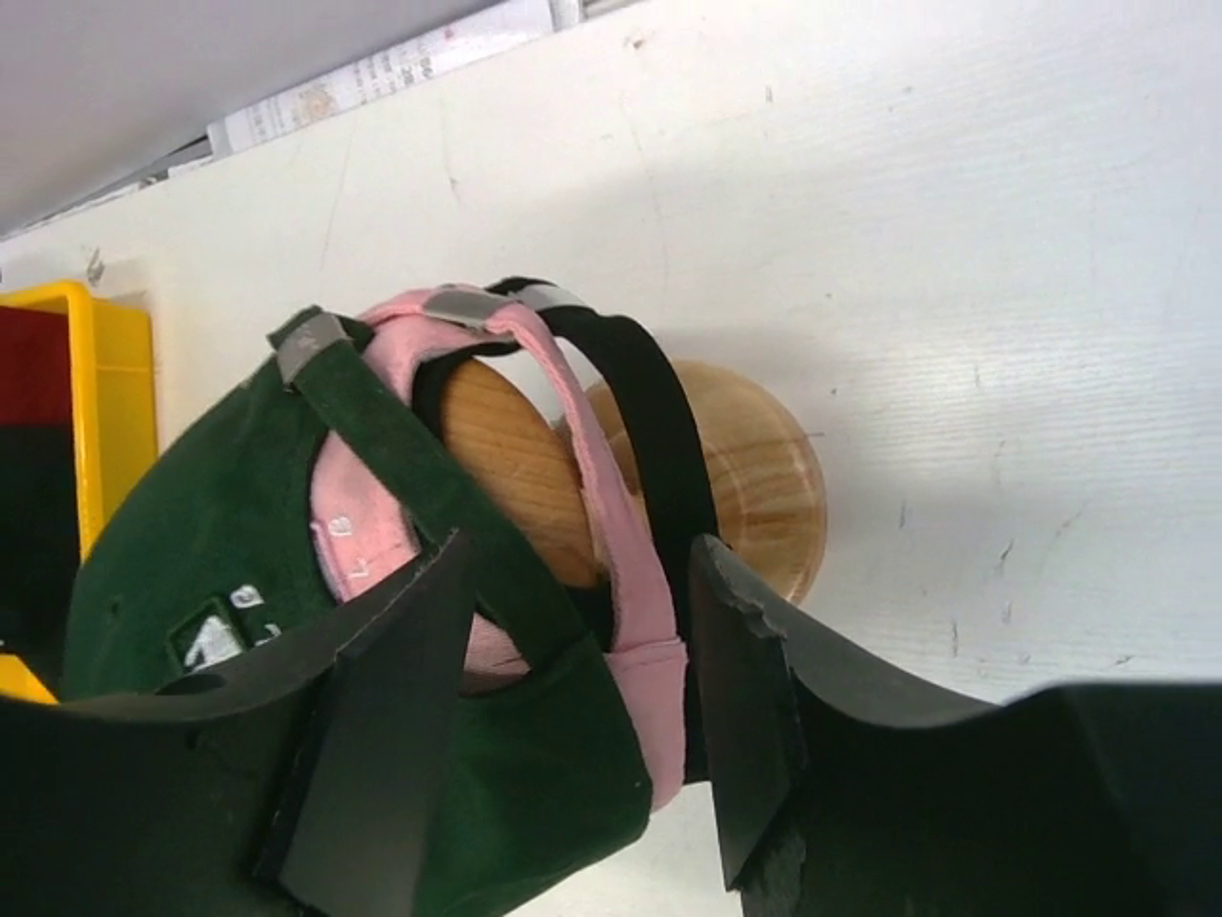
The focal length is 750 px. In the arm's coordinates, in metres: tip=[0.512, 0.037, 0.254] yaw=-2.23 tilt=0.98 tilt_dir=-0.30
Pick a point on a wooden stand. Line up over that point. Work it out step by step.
Wooden stand: pixel (764, 478)
Where the gripper would land: (673, 535)
Error right in the image ≈ -0.026 m, ignoring height (the point only appears right of the landing spot because of the viewpoint)
Error up in the image ≈ 0.014 m
Image right, in the arm's axes = (cos(yaw), sin(yaw)) = (cos(-2.23), sin(-2.23)) = (-0.612, -0.790)
Image up, in the arm's axes = (-sin(yaw), cos(yaw)) = (0.790, -0.612)
Move = error right × image right + error up × image up = -0.026 × (-0.612, -0.790) + 0.014 × (0.790, -0.612) = (0.027, 0.012) m
Goal = tip + move = (0.512, 0.037) + (0.027, 0.012) = (0.539, 0.049) m
Distance to move = √(0.027² + 0.012²) = 0.030 m
Already lined up (within 0.02 m)? 0.030 ≥ 0.02, so no
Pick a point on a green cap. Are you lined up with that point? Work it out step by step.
Green cap: pixel (478, 765)
Where the gripper would land: (673, 535)
Error right in the image ≈ -0.027 m
Error up in the image ≈ -0.048 m
Image right, in the arm's axes = (cos(yaw), sin(yaw)) = (cos(-2.23), sin(-2.23)) = (-0.612, -0.790)
Image up, in the arm's axes = (-sin(yaw), cos(yaw)) = (0.790, -0.612)
Move = error right × image right + error up × image up = -0.027 × (-0.612, -0.790) + (-0.048) × (0.790, -0.612) = (-0.021, 0.051) m
Goal = tip + move = (0.512, 0.037) + (-0.021, 0.051) = (0.491, 0.088) m
Distance to move = √((-0.021)² + 0.051²) = 0.055 m
Lined up (within 0.02 m)? 0.055 ≥ 0.02, so no
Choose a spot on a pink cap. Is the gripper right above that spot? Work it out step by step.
Pink cap: pixel (621, 535)
Where the gripper would land: (673, 535)
Error right in the image ≈ -0.009 m
Error up in the image ≈ 0.000 m
Image right, in the arm's axes = (cos(yaw), sin(yaw)) = (cos(-2.23), sin(-2.23)) = (-0.612, -0.790)
Image up, in the arm's axes = (-sin(yaw), cos(yaw)) = (0.790, -0.612)
Move = error right × image right + error up × image up = -0.009 × (-0.612, -0.790) + 0.000 × (0.790, -0.612) = (0.006, 0.007) m
Goal = tip + move = (0.512, 0.037) + (0.006, 0.007) = (0.518, 0.044) m
Distance to move = √(0.006² + 0.007²) = 0.009 m
Lined up (within 0.02 m)? 0.009 < 0.02, so yes
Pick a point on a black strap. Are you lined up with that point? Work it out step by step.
Black strap: pixel (659, 430)
Where the gripper would land: (673, 535)
Error right in the image ≈ -0.002 m
Error up in the image ≈ 0.027 m
Image right, in the arm's axes = (cos(yaw), sin(yaw)) = (cos(-2.23), sin(-2.23)) = (-0.612, -0.790)
Image up, in the arm's axes = (-sin(yaw), cos(yaw)) = (0.790, -0.612)
Move = error right × image right + error up × image up = -0.002 × (-0.612, -0.790) + 0.027 × (0.790, -0.612) = (0.023, -0.015) m
Goal = tip + move = (0.512, 0.037) + (0.023, -0.015) = (0.535, 0.022) m
Distance to move = √(0.023² + (-0.015)²) = 0.027 m
Lined up (within 0.02 m)? 0.027 ≥ 0.02, so no
